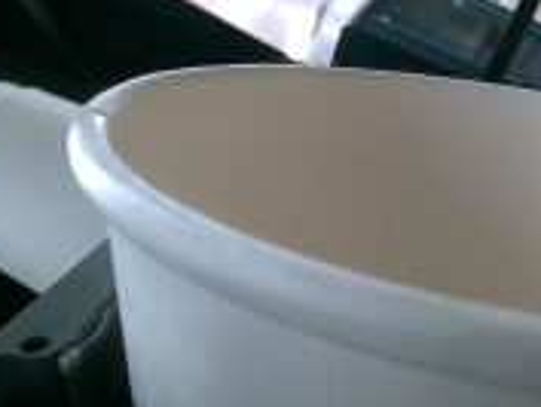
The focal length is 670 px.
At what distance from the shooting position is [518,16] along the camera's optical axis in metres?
1.19

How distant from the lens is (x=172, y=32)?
1.61 meters

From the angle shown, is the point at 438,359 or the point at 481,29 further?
the point at 481,29

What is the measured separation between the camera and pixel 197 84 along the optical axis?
0.308 ft

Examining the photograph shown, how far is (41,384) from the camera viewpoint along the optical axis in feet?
0.22

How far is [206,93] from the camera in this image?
0.311 feet

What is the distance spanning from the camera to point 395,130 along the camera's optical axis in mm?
116

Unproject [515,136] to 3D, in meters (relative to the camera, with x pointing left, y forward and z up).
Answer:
(-0.043, 0.112, 0.012)

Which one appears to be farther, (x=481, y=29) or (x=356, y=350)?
(x=481, y=29)

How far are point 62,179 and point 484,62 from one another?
1529mm

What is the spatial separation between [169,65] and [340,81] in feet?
5.15

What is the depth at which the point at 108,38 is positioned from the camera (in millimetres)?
1667

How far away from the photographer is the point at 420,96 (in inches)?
4.64

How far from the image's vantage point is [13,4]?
1.70m

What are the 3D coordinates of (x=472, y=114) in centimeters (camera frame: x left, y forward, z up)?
(-3.6, 11.5, 1.6)

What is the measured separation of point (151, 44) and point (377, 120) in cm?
158.8

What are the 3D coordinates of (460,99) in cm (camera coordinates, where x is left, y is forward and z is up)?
(-3.4, 11.6, 1.9)

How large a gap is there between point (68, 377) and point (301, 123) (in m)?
0.06

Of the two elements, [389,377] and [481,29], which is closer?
[389,377]
